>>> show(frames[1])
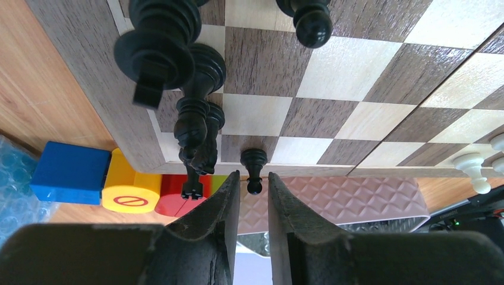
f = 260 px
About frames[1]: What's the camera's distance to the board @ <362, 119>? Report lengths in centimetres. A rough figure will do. 12 cm
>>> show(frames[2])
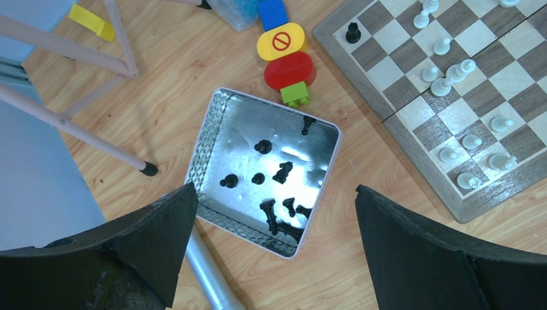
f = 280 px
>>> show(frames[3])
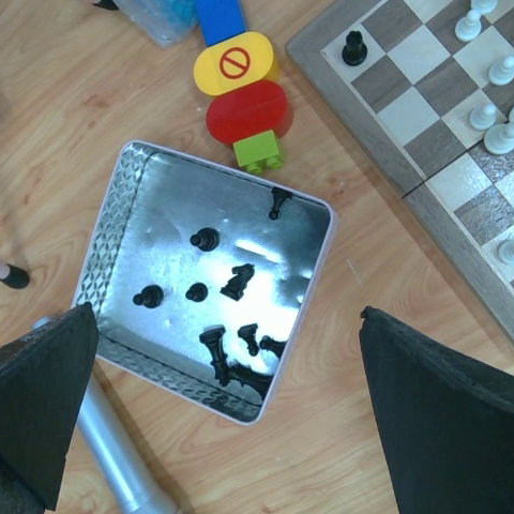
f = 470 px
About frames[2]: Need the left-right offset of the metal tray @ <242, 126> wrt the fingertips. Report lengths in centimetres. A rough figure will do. 5 cm to the left
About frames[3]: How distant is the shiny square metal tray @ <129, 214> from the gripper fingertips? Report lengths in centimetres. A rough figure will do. 27 cm
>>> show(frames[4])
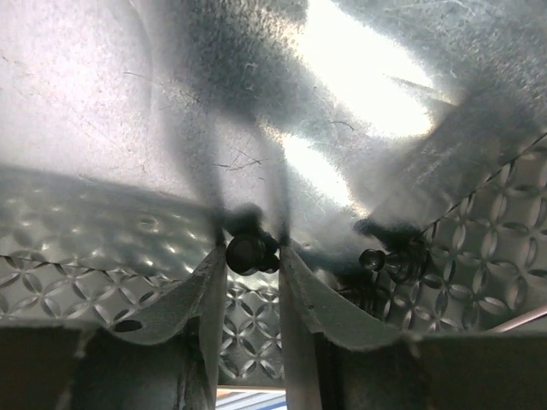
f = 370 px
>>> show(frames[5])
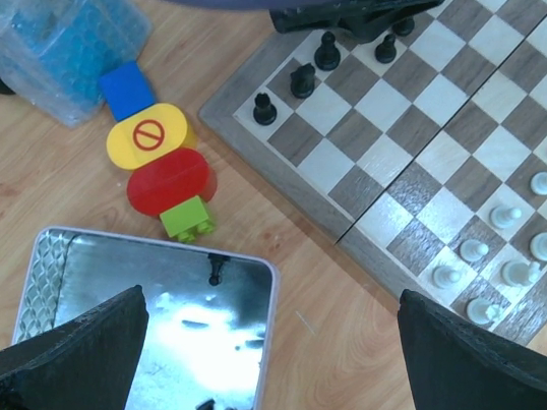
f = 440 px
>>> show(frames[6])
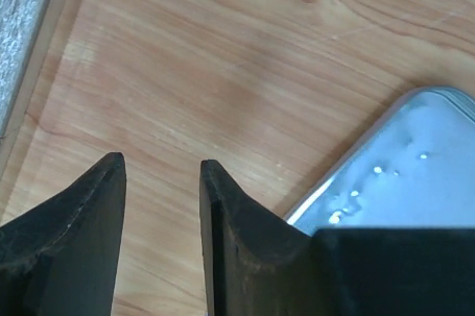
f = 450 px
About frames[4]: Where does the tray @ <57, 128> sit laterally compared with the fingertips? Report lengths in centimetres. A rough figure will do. 5 cm to the left
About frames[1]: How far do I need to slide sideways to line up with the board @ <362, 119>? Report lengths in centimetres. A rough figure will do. 5 cm to the right
